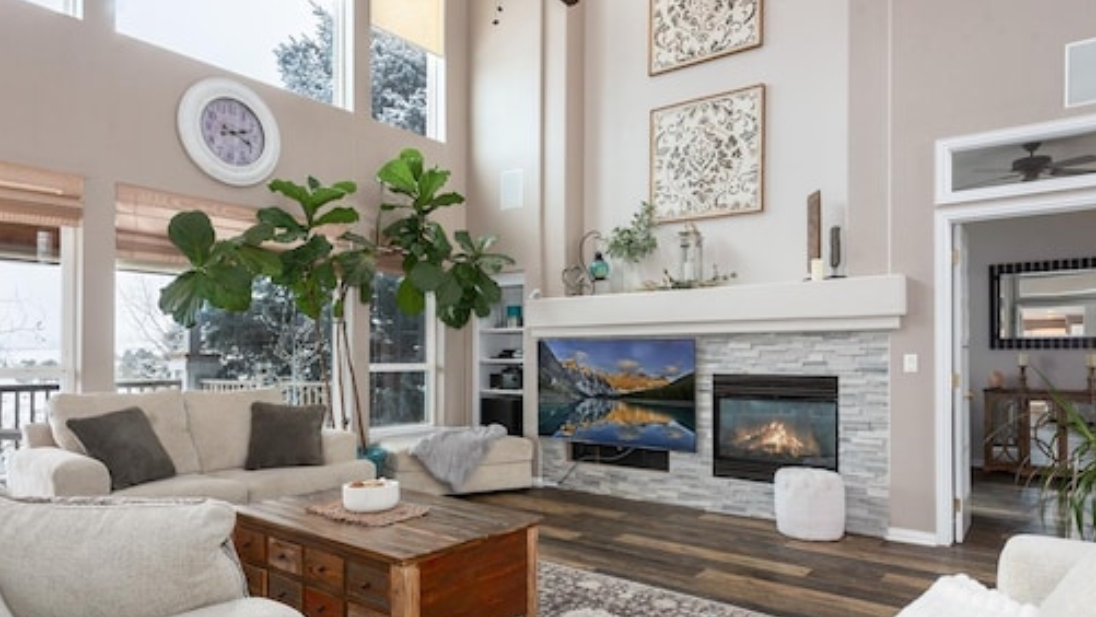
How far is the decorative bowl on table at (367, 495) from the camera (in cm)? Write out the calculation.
Edge pixels: (340, 499), (400, 492)
Physical span: about 25.0 cm
Span in pixels = sqrt((400 - 340)^2 + (499 - 492)^2) = 60 px
Focal length: about 670 px
Depth = focal length * physical span / span in pixels = 670 * 25.0 / 60 = 279.2 cm
